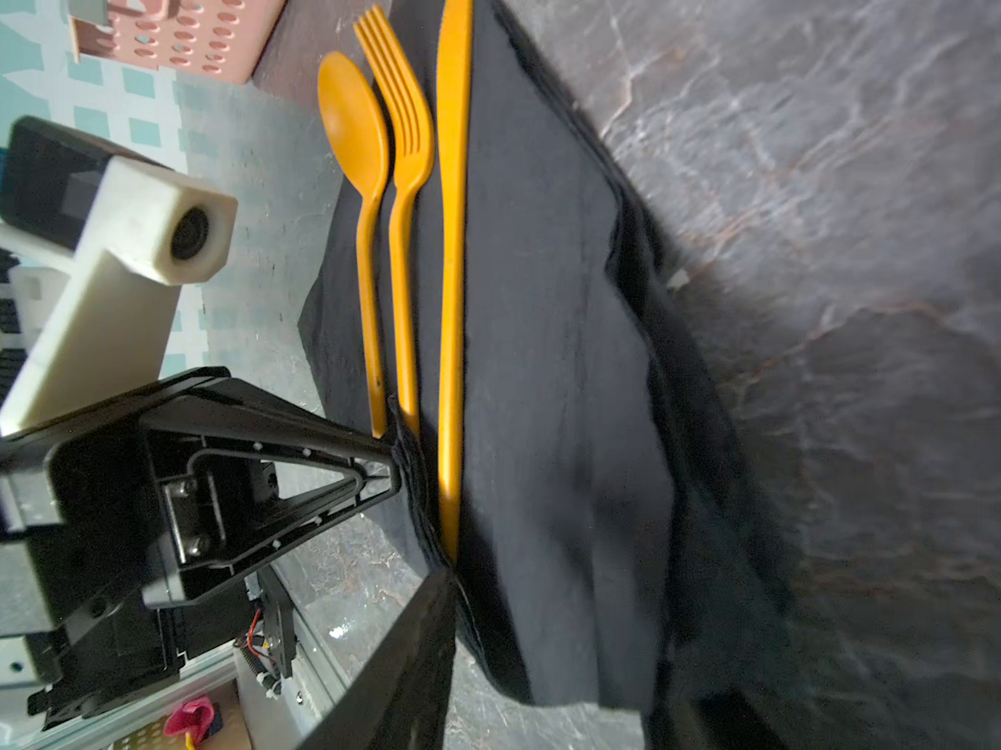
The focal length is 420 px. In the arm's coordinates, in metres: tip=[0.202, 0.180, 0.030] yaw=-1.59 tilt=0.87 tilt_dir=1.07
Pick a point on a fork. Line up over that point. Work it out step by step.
Fork: pixel (376, 37)
Where the gripper would land: (577, 573)
Error right in the image ≈ -0.079 m
Error up in the image ≈ 0.144 m
Image right, in the arm's axes = (cos(yaw), sin(yaw)) = (cos(-1.59), sin(-1.59)) = (-0.019, -1.000)
Image up, in the arm's axes = (-sin(yaw), cos(yaw)) = (1.000, -0.019)
Move = error right * image right + error up * image up = -0.079 * (-0.019, -1.000) + 0.144 * (1.000, -0.019) = (0.146, 0.076) m
New position = tip + move = (0.202, 0.180) + (0.146, 0.076) = (0.348, 0.256) m
Length of the move = sqrt(0.146^2 + 0.076^2) = 0.165 m
Lined up already (within 0.02 m)? 0.165 >= 0.02, so no
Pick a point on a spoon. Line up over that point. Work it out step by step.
Spoon: pixel (356, 129)
Where the gripper would land: (577, 573)
Error right in the image ≈ -0.098 m
Error up in the image ≈ 0.122 m
Image right, in the arm's axes = (cos(yaw), sin(yaw)) = (cos(-1.59), sin(-1.59)) = (-0.019, -1.000)
Image up, in the arm's axes = (-sin(yaw), cos(yaw)) = (1.000, -0.019)
Move = error right * image right + error up * image up = -0.098 * (-0.019, -1.000) + 0.122 * (1.000, -0.019) = (0.124, 0.096) m
New position = tip + move = (0.202, 0.180) + (0.124, 0.096) = (0.326, 0.276) m
Length of the move = sqrt(0.124^2 + 0.096^2) = 0.157 m
Lined up already (within 0.02 m)? 0.157 >= 0.02, so no
